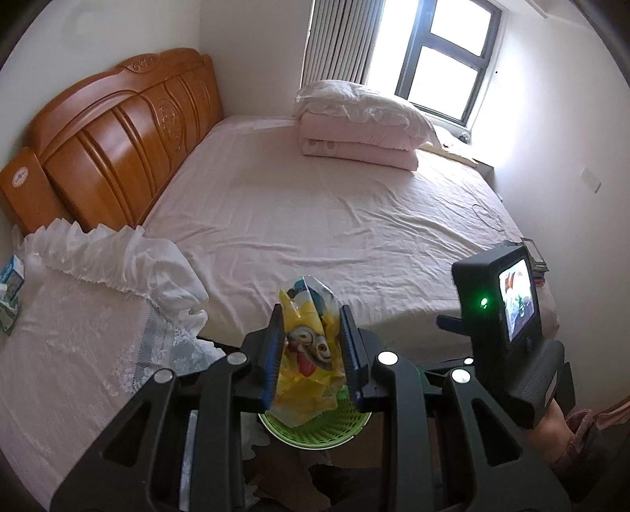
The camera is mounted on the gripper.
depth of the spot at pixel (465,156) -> about 1533 millimetres
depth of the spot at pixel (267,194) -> about 919 millimetres
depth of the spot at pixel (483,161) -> about 1709 millimetres
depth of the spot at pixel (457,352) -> about 745 millimetres
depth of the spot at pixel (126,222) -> about 644 millimetres
